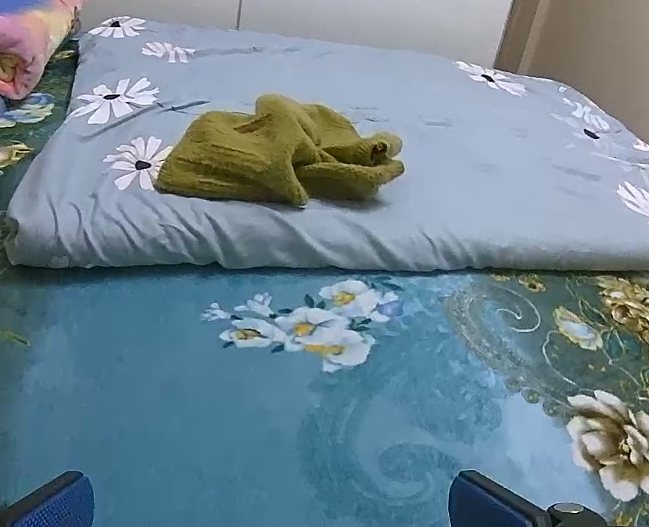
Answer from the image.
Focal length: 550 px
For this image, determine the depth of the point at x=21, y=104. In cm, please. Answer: 101.1cm
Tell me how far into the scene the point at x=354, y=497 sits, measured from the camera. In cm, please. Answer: 46.3cm
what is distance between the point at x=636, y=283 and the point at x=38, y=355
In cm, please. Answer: 92.5cm
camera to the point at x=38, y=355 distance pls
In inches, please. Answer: 20.7in
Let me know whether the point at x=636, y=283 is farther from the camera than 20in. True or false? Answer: true
